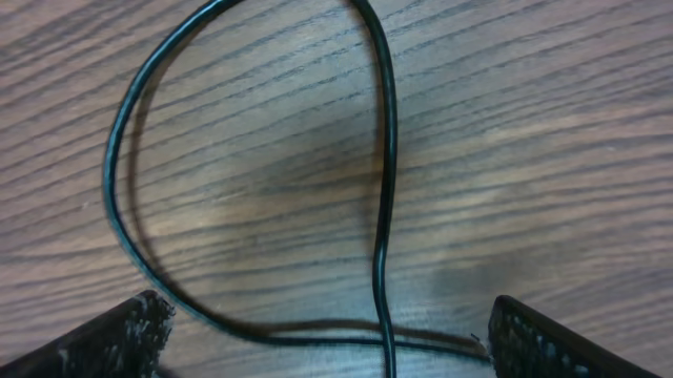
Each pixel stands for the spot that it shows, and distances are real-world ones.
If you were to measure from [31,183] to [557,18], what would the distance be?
23.8 cm

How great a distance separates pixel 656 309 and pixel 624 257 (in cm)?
2.8

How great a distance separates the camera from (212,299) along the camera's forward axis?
0.158m

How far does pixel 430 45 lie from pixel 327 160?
2.47 inches

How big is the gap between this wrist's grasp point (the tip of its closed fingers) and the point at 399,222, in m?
0.064

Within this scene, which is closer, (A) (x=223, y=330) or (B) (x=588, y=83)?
(B) (x=588, y=83)

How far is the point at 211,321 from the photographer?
0.158m

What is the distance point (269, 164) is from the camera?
0.148 m

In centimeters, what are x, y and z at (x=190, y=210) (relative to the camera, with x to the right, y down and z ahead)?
(-6.4, 1.1, 15.3)

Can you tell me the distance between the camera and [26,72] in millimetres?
148

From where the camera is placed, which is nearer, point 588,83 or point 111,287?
point 588,83

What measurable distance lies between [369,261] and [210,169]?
0.081m

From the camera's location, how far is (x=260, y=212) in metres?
0.151

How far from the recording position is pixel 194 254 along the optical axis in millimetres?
155

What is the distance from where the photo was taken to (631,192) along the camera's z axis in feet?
0.463

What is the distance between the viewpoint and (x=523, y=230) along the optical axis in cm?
14.6

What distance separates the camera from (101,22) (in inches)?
5.65

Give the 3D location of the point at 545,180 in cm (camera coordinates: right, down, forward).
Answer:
(8.9, -0.3, 14.2)

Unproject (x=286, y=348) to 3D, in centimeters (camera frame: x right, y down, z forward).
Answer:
(-2.2, 7.6, 15.9)

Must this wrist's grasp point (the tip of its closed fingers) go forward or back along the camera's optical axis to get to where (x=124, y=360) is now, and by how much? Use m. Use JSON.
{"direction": "back", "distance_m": 0.021}

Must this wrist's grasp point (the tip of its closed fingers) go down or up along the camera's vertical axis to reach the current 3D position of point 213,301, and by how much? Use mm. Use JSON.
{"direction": "down", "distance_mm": 19}

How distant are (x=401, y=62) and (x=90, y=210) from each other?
0.501 feet

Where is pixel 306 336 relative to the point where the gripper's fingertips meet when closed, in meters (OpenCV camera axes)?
(-0.012, 0.035, 0.063)

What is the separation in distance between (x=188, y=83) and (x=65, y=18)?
5.9 centimetres
